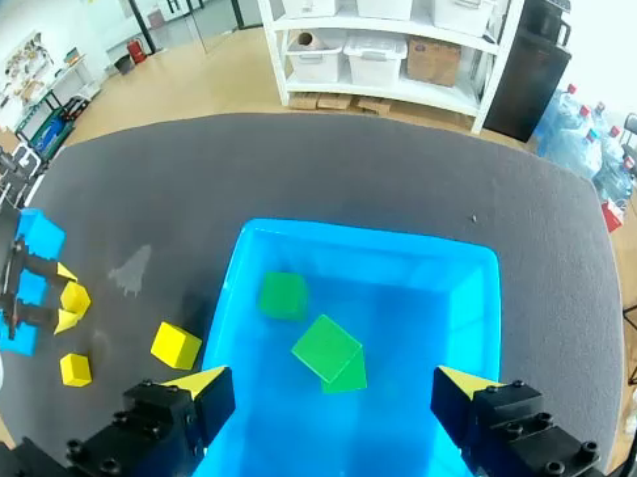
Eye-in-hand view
Suppose the green cube at (x=327, y=349) is to be moved into the yellow cube at (x=174, y=347)'s column of the photo. Is the needed shift toward the left?

yes

Going to the green cube at (x=327, y=349) after the yellow cube at (x=174, y=347), would the gripper head left or right?

right

